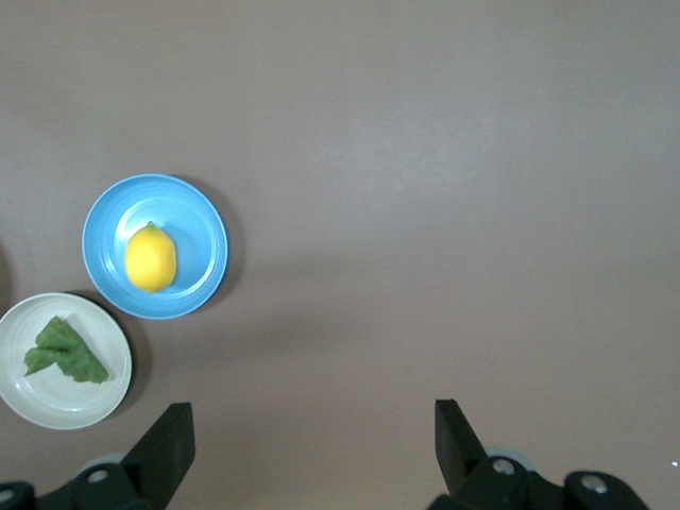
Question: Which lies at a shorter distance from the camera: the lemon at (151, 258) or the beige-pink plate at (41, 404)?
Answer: The lemon is closer to the camera.

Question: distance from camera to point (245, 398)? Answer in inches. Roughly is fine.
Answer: Roughly 24 inches.

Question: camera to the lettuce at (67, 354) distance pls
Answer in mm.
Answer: Depth: 582 millimetres.

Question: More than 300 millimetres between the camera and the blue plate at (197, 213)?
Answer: Yes.

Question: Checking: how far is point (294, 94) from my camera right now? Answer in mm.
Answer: Close to 555 millimetres.

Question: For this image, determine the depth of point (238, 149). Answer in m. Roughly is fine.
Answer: About 0.56 metres.

